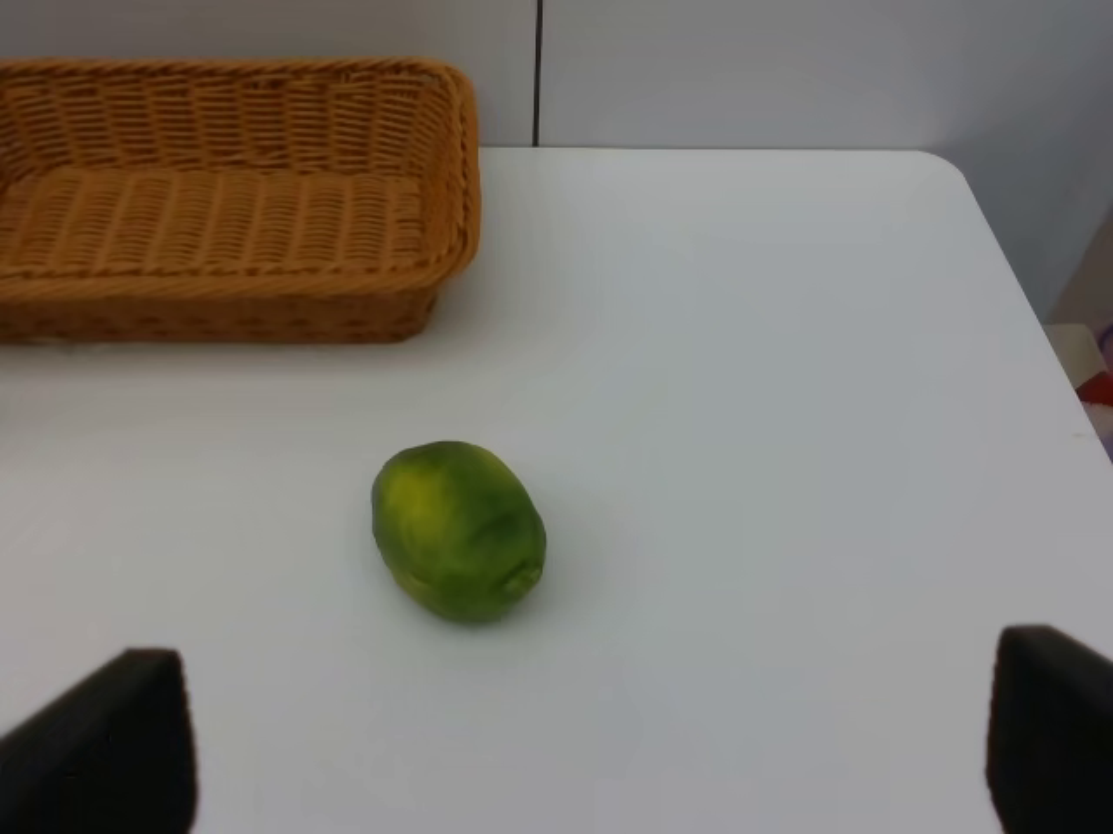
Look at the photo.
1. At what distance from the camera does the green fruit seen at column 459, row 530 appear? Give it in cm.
39.2 cm.
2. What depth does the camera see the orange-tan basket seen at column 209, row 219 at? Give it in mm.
593 mm.
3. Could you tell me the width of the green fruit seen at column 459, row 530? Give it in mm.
61 mm.
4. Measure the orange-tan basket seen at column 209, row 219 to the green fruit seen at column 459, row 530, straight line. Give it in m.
0.299 m.
